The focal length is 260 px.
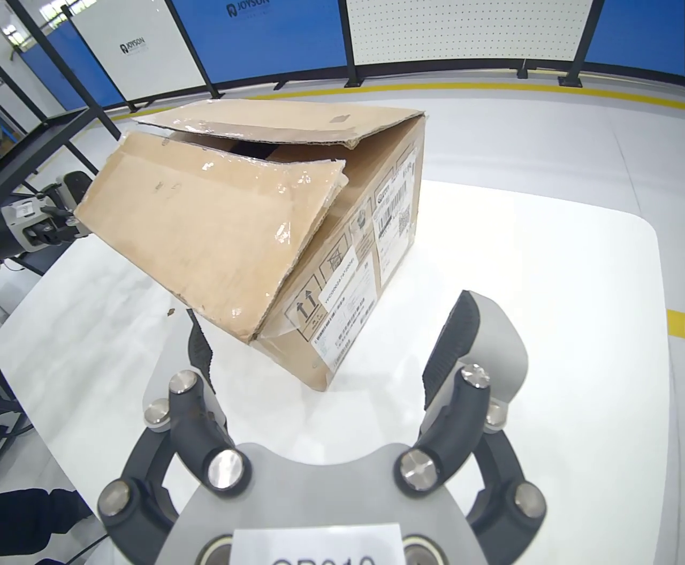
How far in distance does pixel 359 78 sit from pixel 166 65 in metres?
1.960

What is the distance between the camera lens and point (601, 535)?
174mm

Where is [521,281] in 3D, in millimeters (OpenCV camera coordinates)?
(212, 5, 300)

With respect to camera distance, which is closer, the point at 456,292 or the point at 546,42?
the point at 456,292

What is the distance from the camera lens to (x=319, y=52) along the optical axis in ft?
6.560

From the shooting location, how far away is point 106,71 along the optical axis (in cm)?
254.3

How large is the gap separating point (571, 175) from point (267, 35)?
239.5 cm

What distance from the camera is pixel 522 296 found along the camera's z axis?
0.955 ft

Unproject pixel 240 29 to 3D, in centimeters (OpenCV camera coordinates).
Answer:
(-83.0, -204.3, 199.8)

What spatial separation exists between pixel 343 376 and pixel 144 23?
11.482ft

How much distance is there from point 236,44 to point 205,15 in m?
0.316

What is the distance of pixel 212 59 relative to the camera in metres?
2.275

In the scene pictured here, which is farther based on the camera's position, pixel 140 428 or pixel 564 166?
pixel 564 166

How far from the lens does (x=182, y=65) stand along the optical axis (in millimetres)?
2362

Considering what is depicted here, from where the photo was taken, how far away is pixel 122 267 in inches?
18.10

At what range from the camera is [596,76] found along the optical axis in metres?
1.558

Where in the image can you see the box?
(215,229)

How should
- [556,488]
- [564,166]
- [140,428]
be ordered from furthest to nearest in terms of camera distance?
[564,166], [140,428], [556,488]
